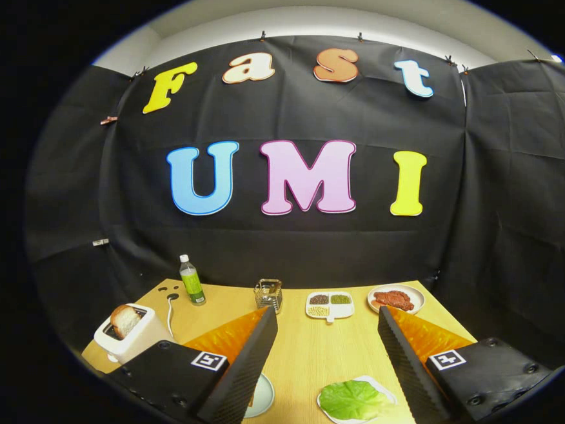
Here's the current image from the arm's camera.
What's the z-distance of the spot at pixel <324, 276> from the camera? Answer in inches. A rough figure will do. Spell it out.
thirty-two inches

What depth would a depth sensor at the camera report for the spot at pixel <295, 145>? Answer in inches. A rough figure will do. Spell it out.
thirty inches

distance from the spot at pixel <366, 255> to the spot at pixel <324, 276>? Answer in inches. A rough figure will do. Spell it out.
eight inches

